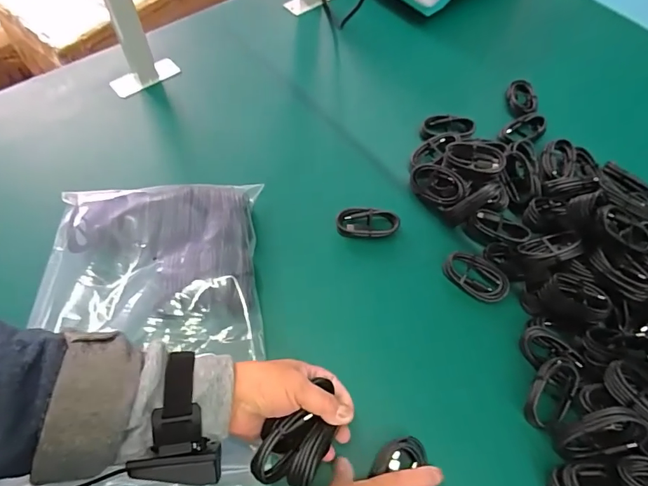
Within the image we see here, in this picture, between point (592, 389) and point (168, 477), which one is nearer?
point (168, 477)

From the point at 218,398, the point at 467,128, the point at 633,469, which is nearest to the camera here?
the point at 218,398

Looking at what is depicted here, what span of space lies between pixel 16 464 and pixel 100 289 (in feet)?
0.668

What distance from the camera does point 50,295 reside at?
1.627ft

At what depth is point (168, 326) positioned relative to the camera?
444mm

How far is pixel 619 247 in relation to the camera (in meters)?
0.492

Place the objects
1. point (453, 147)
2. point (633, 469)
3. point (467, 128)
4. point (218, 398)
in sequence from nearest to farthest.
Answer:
point (218, 398)
point (633, 469)
point (453, 147)
point (467, 128)

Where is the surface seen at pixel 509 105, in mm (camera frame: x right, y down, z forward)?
(293, -217, 693)

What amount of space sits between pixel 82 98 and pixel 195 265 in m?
0.388

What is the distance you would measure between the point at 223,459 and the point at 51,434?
0.157 metres

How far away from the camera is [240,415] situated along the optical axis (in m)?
0.344

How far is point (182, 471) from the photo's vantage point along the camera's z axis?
0.347 meters

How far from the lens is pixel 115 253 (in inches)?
19.14

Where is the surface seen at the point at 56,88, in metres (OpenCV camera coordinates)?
(-0.409, -0.236, 0.668)

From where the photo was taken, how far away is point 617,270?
1.586 feet

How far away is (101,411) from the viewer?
11.59 inches

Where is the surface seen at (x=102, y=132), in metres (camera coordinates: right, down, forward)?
(-0.346, -0.173, 0.683)

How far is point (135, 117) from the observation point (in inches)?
26.80

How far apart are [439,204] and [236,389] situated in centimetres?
35.4

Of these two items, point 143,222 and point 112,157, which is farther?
point 112,157

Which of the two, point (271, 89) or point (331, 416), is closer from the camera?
point (331, 416)

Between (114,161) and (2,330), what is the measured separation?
0.454 m

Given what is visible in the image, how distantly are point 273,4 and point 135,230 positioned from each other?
57.0 centimetres
